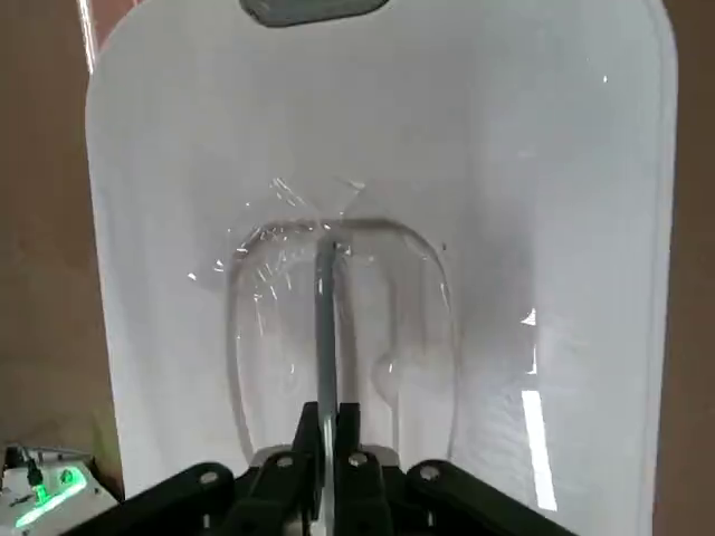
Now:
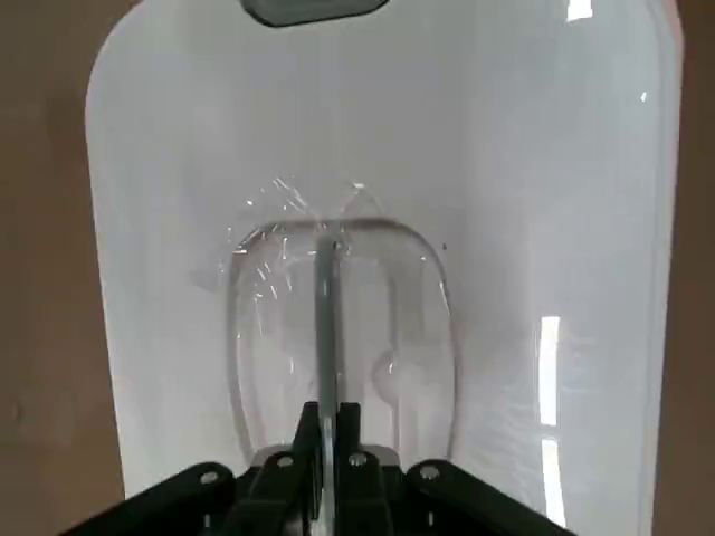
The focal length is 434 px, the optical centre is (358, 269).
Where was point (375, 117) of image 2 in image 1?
out of view
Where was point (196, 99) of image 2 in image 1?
out of view
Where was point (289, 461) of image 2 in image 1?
on the gripper
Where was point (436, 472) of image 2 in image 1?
on the gripper
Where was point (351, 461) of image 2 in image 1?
on the gripper
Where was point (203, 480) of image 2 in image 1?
on the gripper
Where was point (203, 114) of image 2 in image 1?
out of view
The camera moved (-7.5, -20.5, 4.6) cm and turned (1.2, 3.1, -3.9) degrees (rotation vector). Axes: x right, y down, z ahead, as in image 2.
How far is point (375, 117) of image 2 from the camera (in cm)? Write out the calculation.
In image 1: out of view, so can't triangulate
Depth ≈ 17.5 cm
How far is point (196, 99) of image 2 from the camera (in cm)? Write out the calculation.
In image 1: out of view, so can't triangulate
Depth ≈ 19.3 cm
